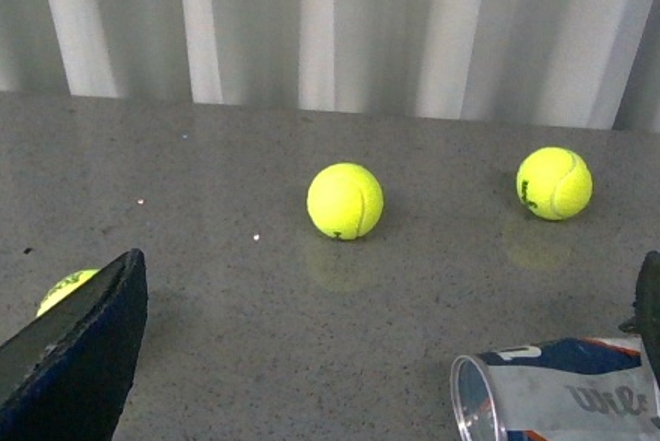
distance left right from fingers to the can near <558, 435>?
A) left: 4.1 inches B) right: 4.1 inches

B)

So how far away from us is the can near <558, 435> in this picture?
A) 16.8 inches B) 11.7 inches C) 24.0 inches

B)

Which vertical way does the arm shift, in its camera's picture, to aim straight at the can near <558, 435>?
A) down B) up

A)

